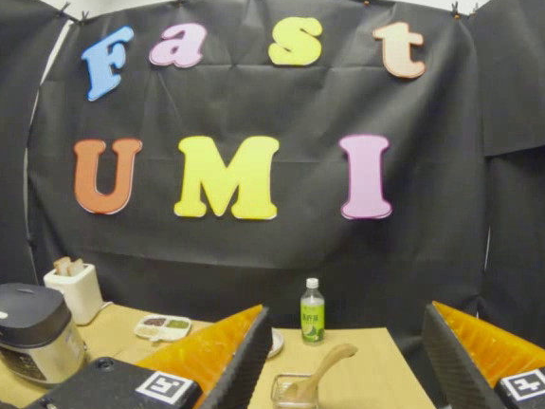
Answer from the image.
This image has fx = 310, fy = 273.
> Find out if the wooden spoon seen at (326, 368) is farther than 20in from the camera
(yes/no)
No
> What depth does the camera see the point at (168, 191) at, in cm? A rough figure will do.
Roughly 100cm
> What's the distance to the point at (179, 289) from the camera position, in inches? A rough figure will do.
Roughly 39in
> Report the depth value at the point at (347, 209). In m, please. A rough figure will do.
Roughly 0.91m
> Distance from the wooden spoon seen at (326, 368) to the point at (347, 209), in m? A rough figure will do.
Roughly 0.59m
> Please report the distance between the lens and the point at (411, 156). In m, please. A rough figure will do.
Roughly 0.89m
